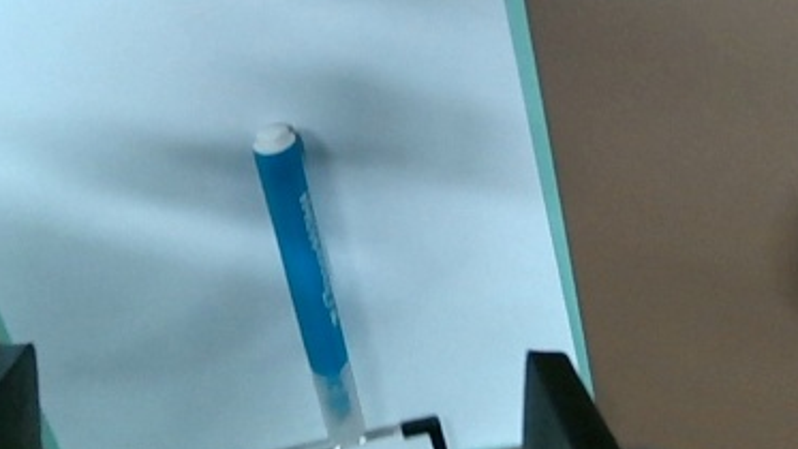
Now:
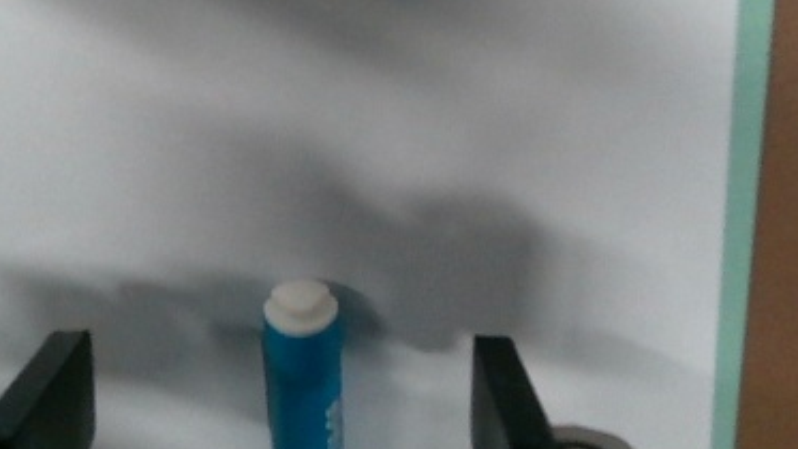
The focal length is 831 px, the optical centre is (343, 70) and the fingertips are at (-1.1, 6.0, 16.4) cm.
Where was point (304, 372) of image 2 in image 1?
[281, 175]
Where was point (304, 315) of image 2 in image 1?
[275, 142]
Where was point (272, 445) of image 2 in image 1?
[272, 223]
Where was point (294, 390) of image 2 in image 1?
[277, 187]
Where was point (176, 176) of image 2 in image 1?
[189, 73]
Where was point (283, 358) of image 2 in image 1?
[267, 169]
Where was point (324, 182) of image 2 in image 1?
[275, 66]
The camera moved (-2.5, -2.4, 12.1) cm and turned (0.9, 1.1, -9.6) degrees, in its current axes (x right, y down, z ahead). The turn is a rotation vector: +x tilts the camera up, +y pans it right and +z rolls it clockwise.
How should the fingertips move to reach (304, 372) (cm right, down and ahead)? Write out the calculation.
In image 1: (281, 175)
Lens distortion: small
Corrected for the turn = (281, 175) rotated by (-0.9, -1.1, 9.6) degrees = (247, 175)
Parallax in y = 175 - 372 = -197 px
Pixels from centre = 175 - 70 = 105 px
Depth = (focal length · move down - pixels from centre · move ahead) / parallax = (831 · (-2.4) - 105 · 12.1) / (-197) = (-1994.4 - 1270.5) / (-197) = -3264.9 / (-197) = 16.6 cm
Right of the camera = (x - centre x) · depth / focal length = (304 - 343) · 16.6 / 831 = -0.8 cm
Down from the camera = (y - centre y) · depth / focal length = (372 - 70) · 16.6 / 831 = 6.0 cm
Offset = (right, down, depth) - fingertips = (-0.8, 6.0, 16.6) - (-1.1, 6.0, 16.4) = (0.3, 0.0, 0.2) cm
Between the fingers? yes
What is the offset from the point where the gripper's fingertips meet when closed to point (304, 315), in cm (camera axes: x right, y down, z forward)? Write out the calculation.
In image 1: (275, 142)
Lens distortion: small
Corrected for the turn = (275, 142) rotated by (-0.9, -1.1, 9.6) degrees = (247, 142)
Parallax in y = 142 - 315 = -173 px
Pixels from centre = 142 - 70 = 72 px
Depth = (focal length · move down - pixels from centre · move ahead) / parallax = (831 · (-2.4) - 72 · 12.1) / (-173) = (-1994.4 - 871.2) / (-173) = -2865.6 / (-173) = 16.6 cm
Right of the camera = (x - centre x) · depth / focal length = (304 - 343) · 16.6 / 831 = -0.8 cm
Down from the camera = (y - centre y) · depth / focal length = (315 - 70) · 16.6 / 831 = 4.9 cm
Offset = (right, down, depth) - fingertips = (-0.8, 4.9, 16.6) - (-1.1, 6.0, 16.4) = (0.3, -1.1, 0.2) cm
Between the fingers? maybe
